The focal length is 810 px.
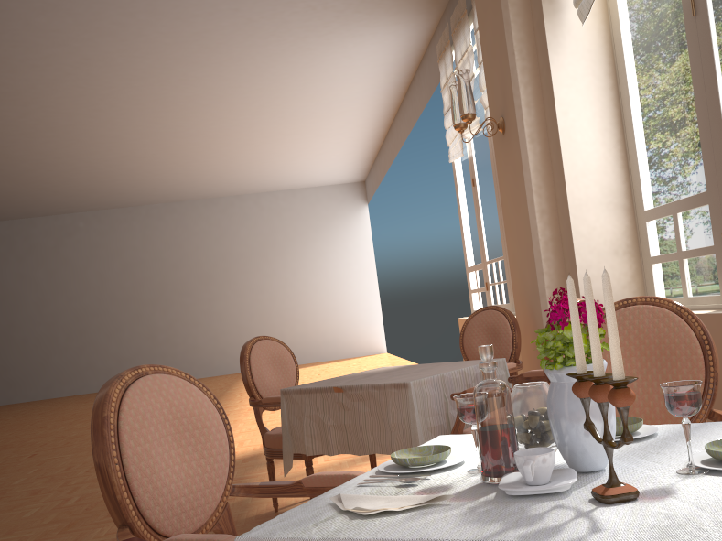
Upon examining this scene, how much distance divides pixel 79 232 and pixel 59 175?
14.0 feet

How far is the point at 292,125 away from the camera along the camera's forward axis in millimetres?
12739

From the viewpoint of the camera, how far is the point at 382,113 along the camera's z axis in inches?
496

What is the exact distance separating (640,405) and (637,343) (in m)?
0.16

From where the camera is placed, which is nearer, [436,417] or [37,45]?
[436,417]

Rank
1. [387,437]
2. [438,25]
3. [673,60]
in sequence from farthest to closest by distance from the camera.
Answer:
[438,25] > [673,60] > [387,437]

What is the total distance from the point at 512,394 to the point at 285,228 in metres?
17.4

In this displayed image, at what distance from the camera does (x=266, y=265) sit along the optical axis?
18580 mm

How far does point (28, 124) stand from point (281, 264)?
825 cm

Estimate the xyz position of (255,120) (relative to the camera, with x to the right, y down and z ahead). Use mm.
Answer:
(-1543, -2205, 12135)

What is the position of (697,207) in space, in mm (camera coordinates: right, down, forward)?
(1490, -280, 3541)

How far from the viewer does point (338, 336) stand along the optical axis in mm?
18603

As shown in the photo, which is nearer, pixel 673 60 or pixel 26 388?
pixel 673 60

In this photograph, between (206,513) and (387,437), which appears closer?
(206,513)

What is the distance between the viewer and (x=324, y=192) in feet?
61.6

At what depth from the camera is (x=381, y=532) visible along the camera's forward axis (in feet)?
3.65

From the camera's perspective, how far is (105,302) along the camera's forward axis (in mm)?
18272

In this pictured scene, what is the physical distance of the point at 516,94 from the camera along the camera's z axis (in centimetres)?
440

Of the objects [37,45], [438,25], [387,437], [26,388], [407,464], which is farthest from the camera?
[26,388]

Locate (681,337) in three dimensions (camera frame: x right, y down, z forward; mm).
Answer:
(836, 174, 2077)

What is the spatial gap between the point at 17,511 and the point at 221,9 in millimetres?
4847

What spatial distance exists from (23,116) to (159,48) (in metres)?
2.90

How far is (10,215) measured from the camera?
1767 cm
